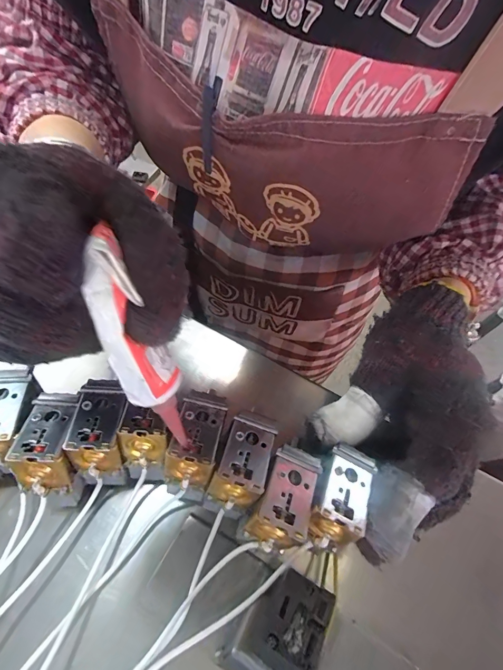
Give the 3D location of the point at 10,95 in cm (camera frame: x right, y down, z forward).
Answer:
(-16.0, -15.9, 22.7)

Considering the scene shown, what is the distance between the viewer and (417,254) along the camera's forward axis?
10.18 inches

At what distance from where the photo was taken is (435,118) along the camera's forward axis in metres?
0.167

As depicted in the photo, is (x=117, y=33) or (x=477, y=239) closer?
(x=117, y=33)

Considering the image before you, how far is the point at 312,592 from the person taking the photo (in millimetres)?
161

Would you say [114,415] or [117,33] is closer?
[114,415]

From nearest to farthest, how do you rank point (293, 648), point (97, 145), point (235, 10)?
point (293, 648) < point (235, 10) < point (97, 145)

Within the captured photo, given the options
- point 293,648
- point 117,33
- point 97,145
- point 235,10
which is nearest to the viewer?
point 293,648

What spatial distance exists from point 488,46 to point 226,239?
0.243m

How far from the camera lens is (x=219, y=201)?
10.65 inches

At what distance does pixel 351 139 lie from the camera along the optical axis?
0.577ft

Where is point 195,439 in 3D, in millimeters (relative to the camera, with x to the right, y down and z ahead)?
(-27, 51, 166)

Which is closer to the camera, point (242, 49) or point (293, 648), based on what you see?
point (293, 648)

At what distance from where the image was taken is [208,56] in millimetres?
182

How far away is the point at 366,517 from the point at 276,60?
234mm

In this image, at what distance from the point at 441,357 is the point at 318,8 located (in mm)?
186

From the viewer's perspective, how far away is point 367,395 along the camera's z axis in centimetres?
19.0

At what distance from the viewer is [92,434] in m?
0.164

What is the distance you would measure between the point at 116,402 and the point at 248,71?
191 mm

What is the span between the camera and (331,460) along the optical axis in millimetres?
171

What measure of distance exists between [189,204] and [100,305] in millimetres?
290

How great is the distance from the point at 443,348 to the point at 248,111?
174 mm

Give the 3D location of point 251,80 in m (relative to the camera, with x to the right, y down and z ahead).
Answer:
(0.000, -0.140, 0.188)
